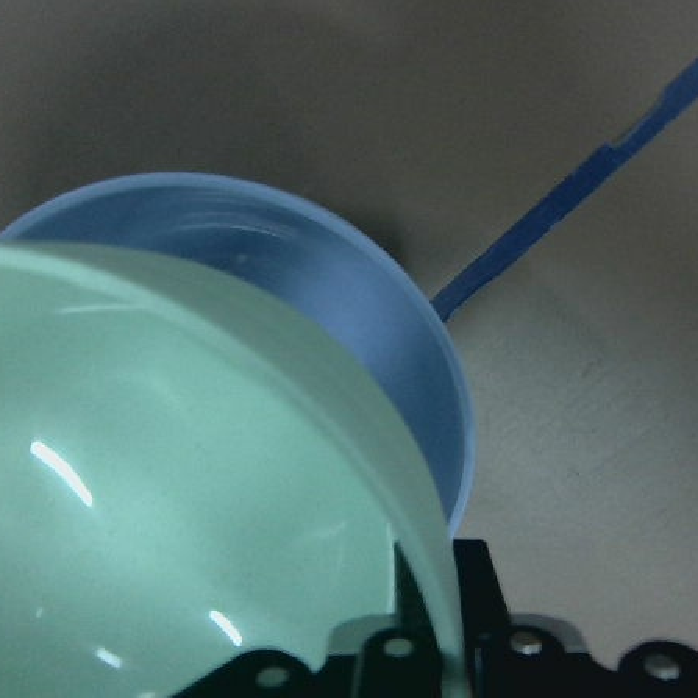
**Question:** Determine the lateral and vertical displacement of the end effector required to align it with the green bowl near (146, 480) in the end effector's frame. (Unit: cm)
**Answer:** left by 7.6 cm and up by 1.2 cm

**Question:** What's the forward offset of the green bowl from the fingertips along the tool axis? (Unit: cm)
**Answer:** 3.4 cm

